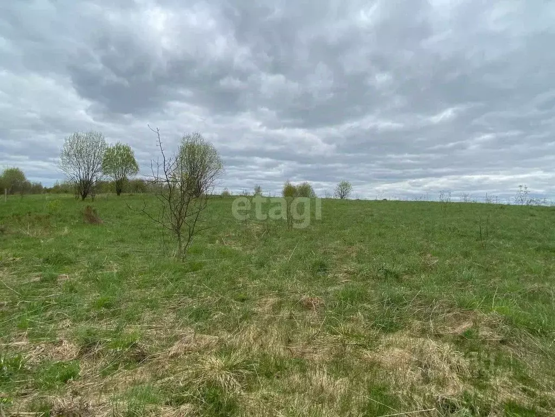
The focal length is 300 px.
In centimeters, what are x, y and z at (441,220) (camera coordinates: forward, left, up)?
(1338, -742, -55)

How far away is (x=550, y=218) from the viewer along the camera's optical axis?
14.5m

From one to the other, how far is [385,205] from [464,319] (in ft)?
58.1

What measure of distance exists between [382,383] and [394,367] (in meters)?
0.30

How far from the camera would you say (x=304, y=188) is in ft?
73.4

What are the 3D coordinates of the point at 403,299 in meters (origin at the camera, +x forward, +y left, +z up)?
(4.32, -1.84, -1.32)

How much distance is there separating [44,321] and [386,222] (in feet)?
39.7

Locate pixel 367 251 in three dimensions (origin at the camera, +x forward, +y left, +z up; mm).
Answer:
(7859, -2392, -1142)

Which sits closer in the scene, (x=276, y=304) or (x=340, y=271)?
(x=276, y=304)

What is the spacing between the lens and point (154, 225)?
12594 mm

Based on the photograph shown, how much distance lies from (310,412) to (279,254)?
5.55m

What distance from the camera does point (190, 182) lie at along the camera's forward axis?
6.91 meters

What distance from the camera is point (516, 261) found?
6676 mm

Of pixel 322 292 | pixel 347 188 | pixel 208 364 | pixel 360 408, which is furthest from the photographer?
pixel 347 188

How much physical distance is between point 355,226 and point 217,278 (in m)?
7.88

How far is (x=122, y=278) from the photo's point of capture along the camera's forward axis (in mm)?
5504

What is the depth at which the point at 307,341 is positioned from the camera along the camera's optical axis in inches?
128

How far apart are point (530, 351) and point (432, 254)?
4.68 m

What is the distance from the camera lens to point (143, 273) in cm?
585

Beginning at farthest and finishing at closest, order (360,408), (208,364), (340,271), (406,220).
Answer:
(406,220)
(340,271)
(208,364)
(360,408)

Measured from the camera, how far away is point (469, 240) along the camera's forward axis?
30.1 ft

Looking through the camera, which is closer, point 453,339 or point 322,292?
point 453,339

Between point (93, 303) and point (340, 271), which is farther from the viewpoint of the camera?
point (340, 271)
